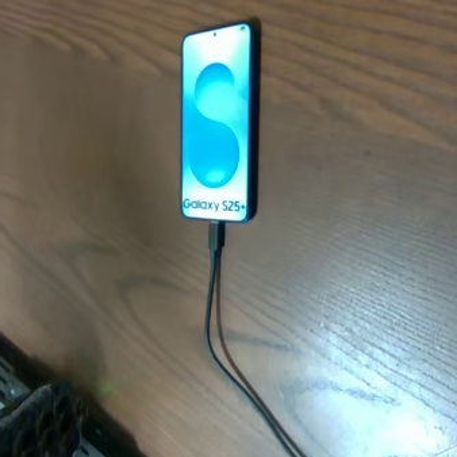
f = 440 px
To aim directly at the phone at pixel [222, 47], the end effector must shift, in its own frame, up.
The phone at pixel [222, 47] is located 32 centimeters from the end effector's fingertips.
